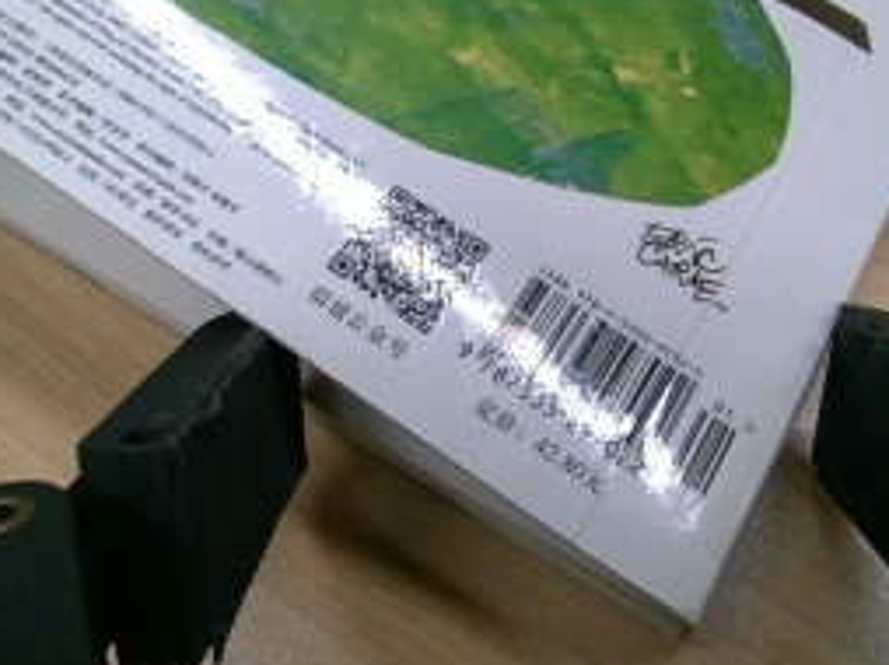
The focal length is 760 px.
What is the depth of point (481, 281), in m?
0.086
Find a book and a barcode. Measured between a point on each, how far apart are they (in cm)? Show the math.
Book: pixel (505, 141), depth ≈ 9.2 cm
Barcode: pixel (554, 334), depth ≈ 8.5 cm
Gap across the image ≈ 2.4 cm
Depth gap = 9.2 - 8.5 = 0.7 cm
Total distance = √(gap across the image² + depth gap²) = √(2.4² + 0.7²) = 2.5 cm
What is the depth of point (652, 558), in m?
0.083
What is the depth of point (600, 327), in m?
0.086
